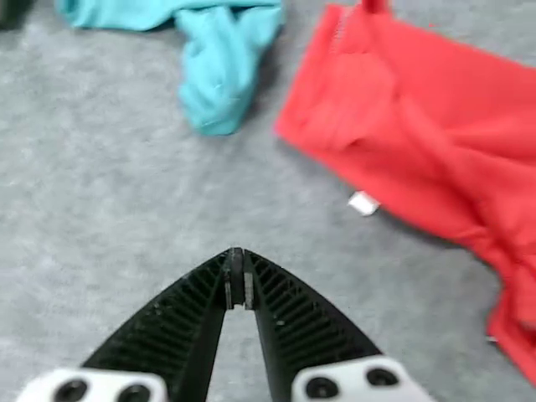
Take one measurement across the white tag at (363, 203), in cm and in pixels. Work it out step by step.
Real span ≈ 1.8 cm
Endpoints: (351, 195), (374, 211)
Span in pixels = √((374 − 351)² + (211 − 195)²) = 28 px
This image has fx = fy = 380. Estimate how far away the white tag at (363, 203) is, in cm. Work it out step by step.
Depth = focal length × real span / span in pixels = 380 × 1.8 / 28 = 24.4 cm
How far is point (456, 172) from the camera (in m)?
0.223
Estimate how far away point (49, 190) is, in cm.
24.1
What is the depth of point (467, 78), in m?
0.236
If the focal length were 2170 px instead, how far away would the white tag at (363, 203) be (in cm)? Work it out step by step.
Depth = focal length × real span / span in pixels = 2170 × 1.8 / 28 = 139.5 cm
